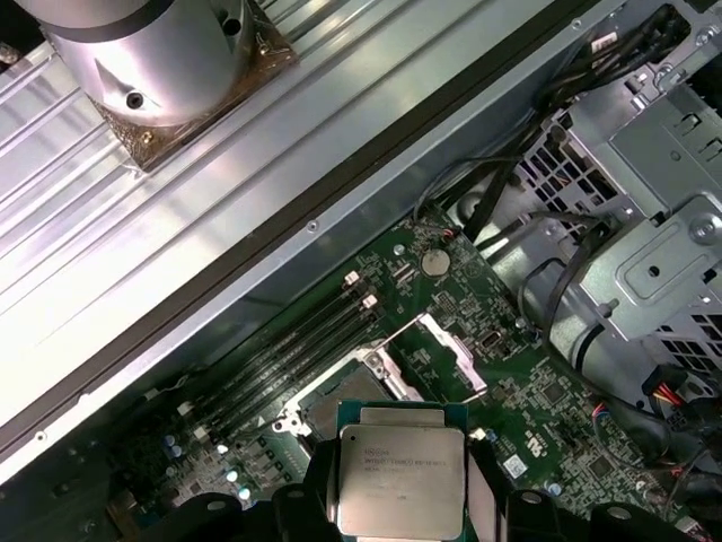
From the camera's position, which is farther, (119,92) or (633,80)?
(119,92)

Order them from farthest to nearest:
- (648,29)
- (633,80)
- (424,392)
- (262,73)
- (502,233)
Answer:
(262,73), (502,233), (424,392), (633,80), (648,29)

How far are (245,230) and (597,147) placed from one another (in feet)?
0.828

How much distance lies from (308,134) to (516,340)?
0.742 feet

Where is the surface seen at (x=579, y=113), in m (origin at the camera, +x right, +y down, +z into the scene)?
(0.124, -0.093, 0.249)

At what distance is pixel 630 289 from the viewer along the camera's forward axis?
0.236m

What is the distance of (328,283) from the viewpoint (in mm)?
325

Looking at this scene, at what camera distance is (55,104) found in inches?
14.96

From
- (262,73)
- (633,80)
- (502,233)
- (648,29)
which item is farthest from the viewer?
(262,73)

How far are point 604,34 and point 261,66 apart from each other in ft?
0.814

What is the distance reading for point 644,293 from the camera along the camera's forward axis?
0.774 ft

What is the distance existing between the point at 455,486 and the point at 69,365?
0.338 m

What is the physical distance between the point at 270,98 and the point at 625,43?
255 millimetres

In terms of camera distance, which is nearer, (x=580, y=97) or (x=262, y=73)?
(x=580, y=97)

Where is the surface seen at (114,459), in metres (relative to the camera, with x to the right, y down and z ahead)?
(-0.176, 0.129, 0.320)

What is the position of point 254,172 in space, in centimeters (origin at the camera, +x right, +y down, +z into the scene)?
(-8.5, -8.7, 36.3)

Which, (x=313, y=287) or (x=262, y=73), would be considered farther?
(x=262, y=73)

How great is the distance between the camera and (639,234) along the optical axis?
9.41 inches

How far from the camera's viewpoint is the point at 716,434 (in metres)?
0.246

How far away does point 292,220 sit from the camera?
0.590 ft

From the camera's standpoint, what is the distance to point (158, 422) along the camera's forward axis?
0.322 m

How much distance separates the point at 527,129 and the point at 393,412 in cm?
23.0

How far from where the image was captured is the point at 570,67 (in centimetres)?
25.1
